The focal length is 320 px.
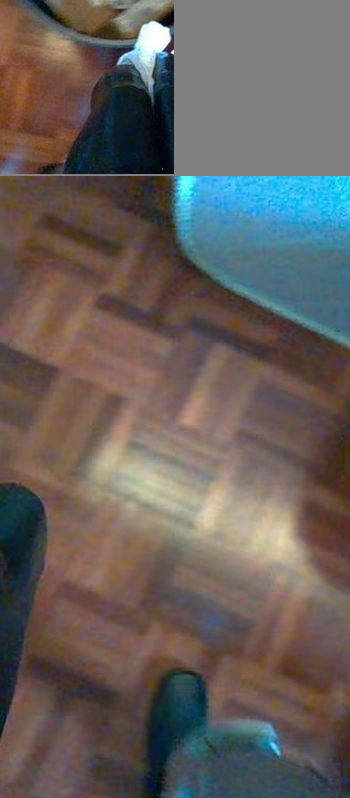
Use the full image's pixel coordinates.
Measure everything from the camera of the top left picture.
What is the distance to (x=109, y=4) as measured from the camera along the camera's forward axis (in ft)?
1.602

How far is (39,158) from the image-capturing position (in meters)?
0.665

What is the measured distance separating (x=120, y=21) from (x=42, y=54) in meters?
0.236

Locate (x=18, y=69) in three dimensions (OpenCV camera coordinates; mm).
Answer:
(-132, -35, 660)

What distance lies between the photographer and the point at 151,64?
0.091 m

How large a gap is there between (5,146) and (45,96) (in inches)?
4.77

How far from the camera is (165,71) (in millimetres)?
80

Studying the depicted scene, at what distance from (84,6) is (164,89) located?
1.446 ft

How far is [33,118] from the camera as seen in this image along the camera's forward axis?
2.163 ft

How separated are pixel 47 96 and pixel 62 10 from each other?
0.218m

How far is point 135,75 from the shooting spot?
0.263 ft

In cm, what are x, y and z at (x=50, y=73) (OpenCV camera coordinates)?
(-7.0, -2.8, 65.4)

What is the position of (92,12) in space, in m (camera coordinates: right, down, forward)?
(0.008, -0.115, 0.495)

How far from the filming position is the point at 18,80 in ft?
2.170

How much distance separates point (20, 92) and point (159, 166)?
2.030 feet

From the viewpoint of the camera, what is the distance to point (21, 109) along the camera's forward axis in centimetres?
66.2

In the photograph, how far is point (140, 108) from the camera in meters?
0.066
